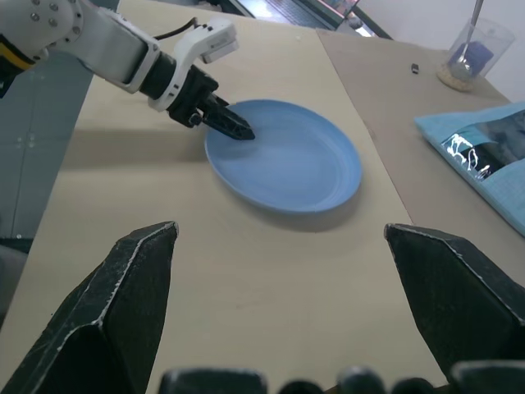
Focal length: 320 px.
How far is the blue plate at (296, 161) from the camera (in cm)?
37.9
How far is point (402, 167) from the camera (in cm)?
45.4
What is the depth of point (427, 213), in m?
0.40
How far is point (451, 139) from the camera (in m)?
0.46
